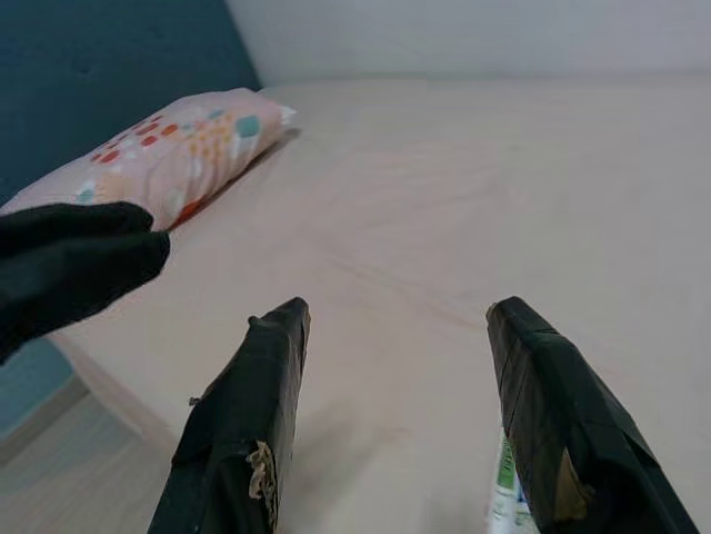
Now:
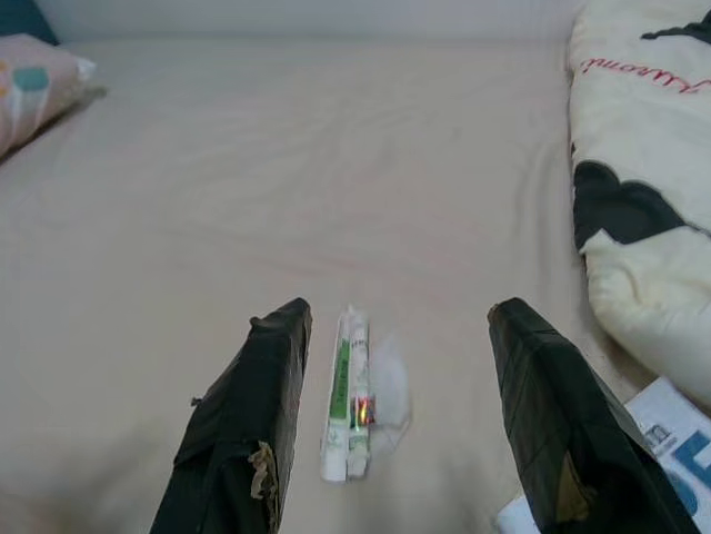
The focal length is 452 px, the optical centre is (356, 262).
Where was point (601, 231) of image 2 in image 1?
out of view
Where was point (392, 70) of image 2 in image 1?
[574, 113]
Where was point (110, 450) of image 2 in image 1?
[299, 466]
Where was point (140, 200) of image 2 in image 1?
[326, 238]
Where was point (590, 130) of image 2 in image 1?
out of view
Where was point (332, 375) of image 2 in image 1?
[500, 441]
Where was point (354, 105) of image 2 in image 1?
[531, 151]
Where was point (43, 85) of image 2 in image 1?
[256, 131]
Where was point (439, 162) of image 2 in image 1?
[625, 223]
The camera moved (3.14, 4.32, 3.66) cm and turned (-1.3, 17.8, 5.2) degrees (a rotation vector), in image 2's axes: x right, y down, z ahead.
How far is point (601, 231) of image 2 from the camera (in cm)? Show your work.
Same point in image 1: out of view, so can't triangulate
Depth by eye ≈ 38.7 cm
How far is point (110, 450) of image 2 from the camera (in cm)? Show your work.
Same point in image 1: (299, 466)
Lens distortion: small
Without the rotation = (299, 466) rotated by (1.3, -17.8, -5.2) degrees = (168, 482)
Disparity in x = 168 - 110 = 58 px
Pixels from centre = 168 - 356 = -188 px
Depth = (focal length · move right - pixels from centre · move ahead) / disparity = (452 · 3.14 - (-188) · 3.66) / 58 = (1419.28 - (-688.08)) / 58 = 2107.36 / 58 = 36.3 cm
